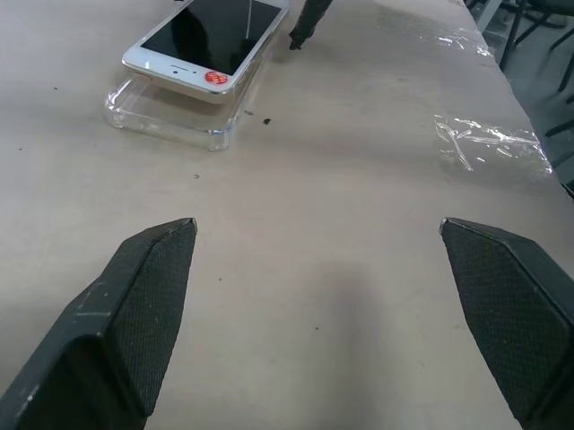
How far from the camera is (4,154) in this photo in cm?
13.7

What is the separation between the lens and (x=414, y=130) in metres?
0.193

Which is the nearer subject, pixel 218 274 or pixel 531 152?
pixel 218 274

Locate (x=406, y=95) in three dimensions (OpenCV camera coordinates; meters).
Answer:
(0.073, -0.074, 0.214)

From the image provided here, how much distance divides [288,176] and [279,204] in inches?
0.68

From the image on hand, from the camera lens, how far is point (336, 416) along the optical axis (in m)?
0.098

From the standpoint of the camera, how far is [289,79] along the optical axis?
0.678 feet

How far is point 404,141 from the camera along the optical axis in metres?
0.185

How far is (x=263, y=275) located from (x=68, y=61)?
15.9 centimetres

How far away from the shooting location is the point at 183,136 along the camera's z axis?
15.9 cm

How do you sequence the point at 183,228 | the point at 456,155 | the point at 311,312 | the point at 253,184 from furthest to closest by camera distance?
the point at 456,155
the point at 253,184
the point at 311,312
the point at 183,228

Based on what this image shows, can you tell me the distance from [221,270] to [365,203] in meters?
0.068

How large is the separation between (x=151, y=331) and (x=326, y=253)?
7.6 cm

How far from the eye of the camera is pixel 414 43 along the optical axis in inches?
10.45

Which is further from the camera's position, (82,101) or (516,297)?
(82,101)

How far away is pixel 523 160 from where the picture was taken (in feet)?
0.632

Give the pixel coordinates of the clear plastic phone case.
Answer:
(171,121)

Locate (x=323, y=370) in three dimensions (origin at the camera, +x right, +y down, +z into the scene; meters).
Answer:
(0.011, 0.046, 0.106)
